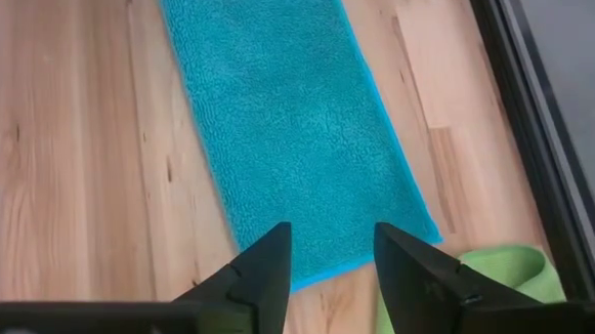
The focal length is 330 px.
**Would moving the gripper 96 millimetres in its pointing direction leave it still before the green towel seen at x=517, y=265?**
yep

